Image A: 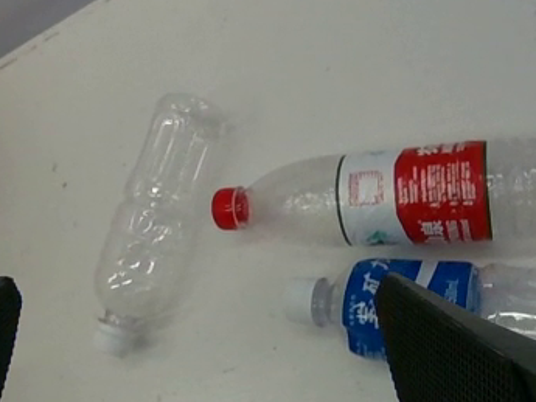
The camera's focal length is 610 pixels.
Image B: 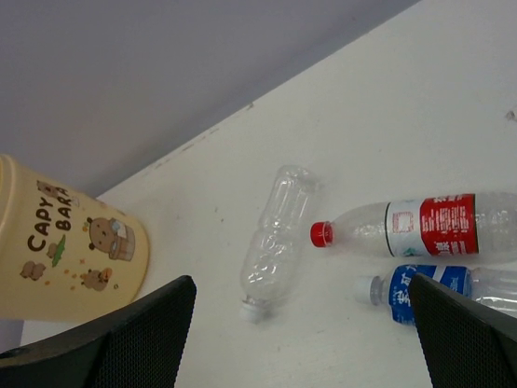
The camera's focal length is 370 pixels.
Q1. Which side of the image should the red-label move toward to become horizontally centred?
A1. left

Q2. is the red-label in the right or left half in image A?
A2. right

